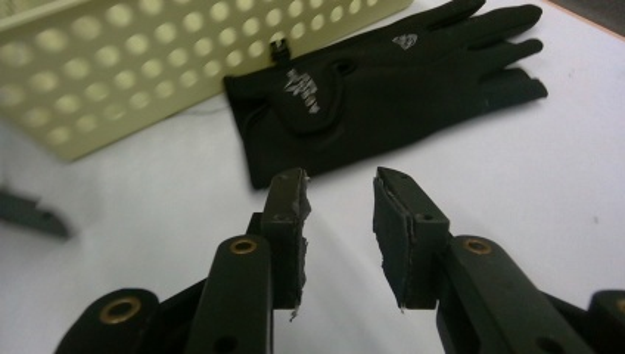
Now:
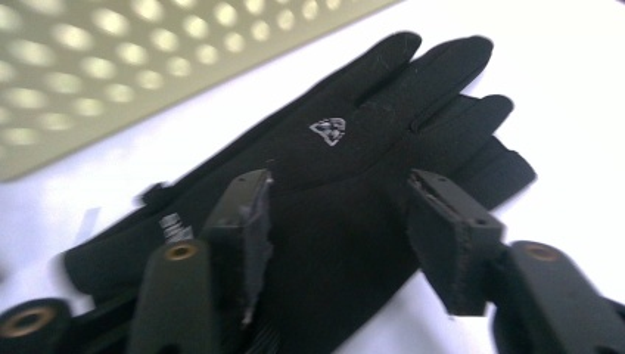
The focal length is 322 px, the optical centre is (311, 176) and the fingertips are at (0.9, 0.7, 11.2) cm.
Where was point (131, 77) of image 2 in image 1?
[201, 67]
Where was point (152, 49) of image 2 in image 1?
[218, 44]
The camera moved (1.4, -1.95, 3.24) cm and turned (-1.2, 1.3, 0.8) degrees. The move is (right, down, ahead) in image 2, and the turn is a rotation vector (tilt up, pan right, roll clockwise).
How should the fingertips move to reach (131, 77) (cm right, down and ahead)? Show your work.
Same point in image 1: (201, 67)
Lens distortion: small
Corrected for the turn = (201, 67) rotated by (1.2, -1.3, -0.8) degrees = (190, 60)
Shift in x = 190 - 131 = 59 px
Pixels from centre = 190 - 311 = -121 px
Depth = (focal length * move right - pixels from centre * move ahead) / shift = (322 * 1.4 - (-121) * 3.24) / 59 = (450.8 - (-392.04)) / 59 = 842.84 / 59 = 14.3 cm
Right of the camera = (x - centre x) * depth / focal length = (131 - 311) * 14.3 / 322 = -8.0 cm
Down from the camera = (y - centre y) * depth / focal length = (77 - 176) * 14.3 / 322 = -4.4 cm
Offset = (right, down, depth) - fingertips = (-8.0, -4.4, 14.3) - (0.9, 0.7, 11.2) = (-8.9, -5.1, 3.1) cm
Would closing now pinch that exact spot? no
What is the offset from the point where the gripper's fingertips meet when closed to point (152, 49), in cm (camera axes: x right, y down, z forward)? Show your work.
Same point in image 1: (218, 44)
Lens distortion: small
Corrected for the turn = (218, 44) rotated by (1.2, -1.3, -0.8) degrees = (207, 36)
Shift in x = 207 - 152 = 55 px
Pixels from centre = 207 - 311 = -104 px
Depth = (focal length * move right - pixels from centre * move ahead) / shift = (322 * 1.4 - (-104) * 3.24) / 55 = (450.8 - (-336.96)) / 55 = 787.76 / 55 = 14.3 cm
Right of the camera ~ -7.2 cm
Down from the camera ~ -5.7 cm
Offset = (right, down, depth) - fingertips = (-7.2, -5.7, 14.3) - (0.9, 0.7, 11.2) = (-8.1, -6.4, 3.1) cm
Would closing now pinch that exact spot? no
